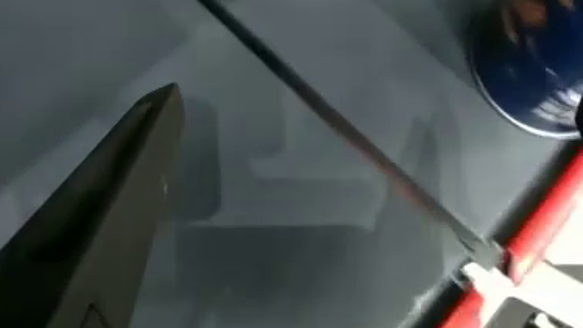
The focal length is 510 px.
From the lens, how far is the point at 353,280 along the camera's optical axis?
0.178m

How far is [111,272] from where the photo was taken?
0.302 feet

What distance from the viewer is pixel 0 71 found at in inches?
7.67

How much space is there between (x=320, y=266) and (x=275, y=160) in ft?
0.134

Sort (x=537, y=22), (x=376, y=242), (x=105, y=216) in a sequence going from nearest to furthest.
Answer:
1. (x=105, y=216)
2. (x=537, y=22)
3. (x=376, y=242)

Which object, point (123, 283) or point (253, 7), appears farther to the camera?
point (253, 7)

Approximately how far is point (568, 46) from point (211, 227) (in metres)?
0.130

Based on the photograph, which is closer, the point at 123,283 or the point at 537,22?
the point at 123,283

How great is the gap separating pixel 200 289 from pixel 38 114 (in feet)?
0.279

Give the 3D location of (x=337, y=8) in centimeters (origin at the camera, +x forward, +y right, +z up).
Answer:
(20.5, 1.9, 6.3)

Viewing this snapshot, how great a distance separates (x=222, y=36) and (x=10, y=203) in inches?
3.66

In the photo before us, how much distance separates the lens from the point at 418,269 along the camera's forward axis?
0.588 feet

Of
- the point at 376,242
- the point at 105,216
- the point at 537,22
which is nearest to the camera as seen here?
the point at 105,216

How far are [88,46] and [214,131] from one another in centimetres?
5.9

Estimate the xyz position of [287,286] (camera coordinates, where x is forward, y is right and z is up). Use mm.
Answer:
(178, -1, -41)

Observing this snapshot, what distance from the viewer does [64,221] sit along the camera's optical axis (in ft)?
0.294

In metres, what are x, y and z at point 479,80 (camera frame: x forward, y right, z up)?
(0.198, 0.076, 0.033)

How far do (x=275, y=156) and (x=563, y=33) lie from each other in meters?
0.105

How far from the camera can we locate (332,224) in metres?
0.183

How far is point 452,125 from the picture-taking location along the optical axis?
7.60 inches

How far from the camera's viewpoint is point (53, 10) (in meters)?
0.201

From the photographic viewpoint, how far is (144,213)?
0.106m
